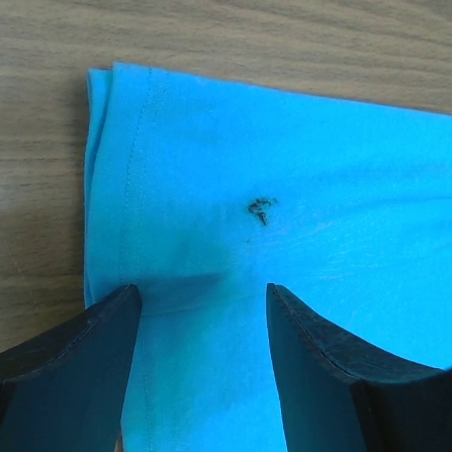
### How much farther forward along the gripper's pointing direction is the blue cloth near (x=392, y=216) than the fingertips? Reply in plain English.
Roughly 0.053m ahead of the tips.

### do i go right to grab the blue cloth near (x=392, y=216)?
yes

